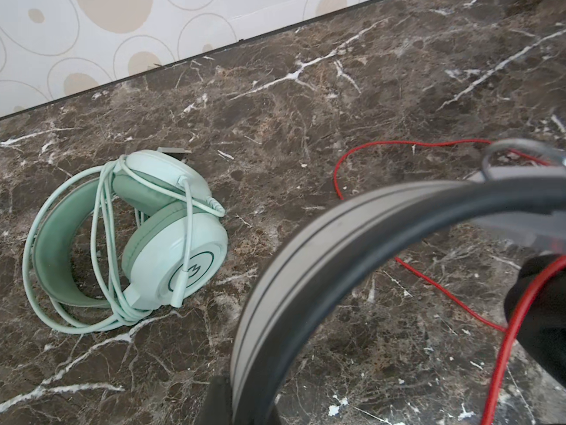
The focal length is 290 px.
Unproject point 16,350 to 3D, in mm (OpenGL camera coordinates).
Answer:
(-290, -141, -270)

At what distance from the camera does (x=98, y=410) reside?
0.831ft

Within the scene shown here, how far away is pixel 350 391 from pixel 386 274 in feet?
0.376

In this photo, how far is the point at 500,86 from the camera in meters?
0.443

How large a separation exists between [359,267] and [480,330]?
12.19 inches

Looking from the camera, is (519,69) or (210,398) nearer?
(210,398)

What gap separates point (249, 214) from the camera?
351 millimetres

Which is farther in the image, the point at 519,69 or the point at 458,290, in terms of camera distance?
the point at 519,69

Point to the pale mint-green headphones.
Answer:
[179, 247]

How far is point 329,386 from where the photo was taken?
0.909 ft

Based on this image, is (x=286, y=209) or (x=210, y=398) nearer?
(x=210, y=398)

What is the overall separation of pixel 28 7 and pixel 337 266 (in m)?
0.530

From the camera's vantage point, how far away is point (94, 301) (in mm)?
263

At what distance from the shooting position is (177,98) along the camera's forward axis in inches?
16.89

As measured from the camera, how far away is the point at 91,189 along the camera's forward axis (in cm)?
29.9

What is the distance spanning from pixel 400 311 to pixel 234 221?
0.196 meters

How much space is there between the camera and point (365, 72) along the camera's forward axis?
454 millimetres

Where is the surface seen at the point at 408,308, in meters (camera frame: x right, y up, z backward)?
(0.122, -0.091, -0.312)
